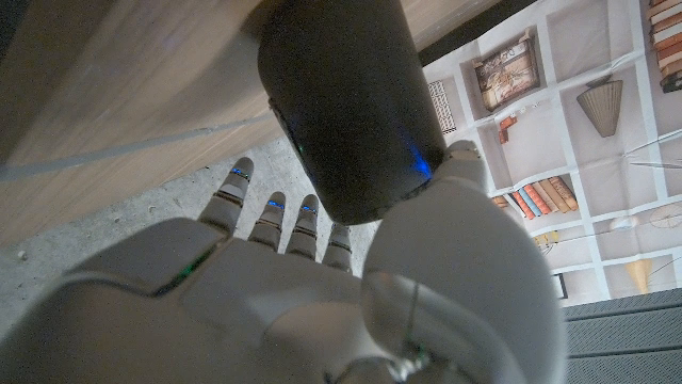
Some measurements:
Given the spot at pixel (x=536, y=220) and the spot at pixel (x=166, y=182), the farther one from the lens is the spot at pixel (x=536, y=220).
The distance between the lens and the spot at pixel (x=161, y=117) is 17 cm.
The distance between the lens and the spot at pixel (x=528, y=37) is 56 cm.
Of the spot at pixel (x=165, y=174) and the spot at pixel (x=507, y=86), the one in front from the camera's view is the spot at pixel (x=165, y=174).
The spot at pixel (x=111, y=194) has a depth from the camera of 29 cm.
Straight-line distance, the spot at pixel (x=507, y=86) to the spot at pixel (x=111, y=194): 82 cm.
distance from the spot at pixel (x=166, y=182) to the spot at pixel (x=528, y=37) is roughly 84 cm
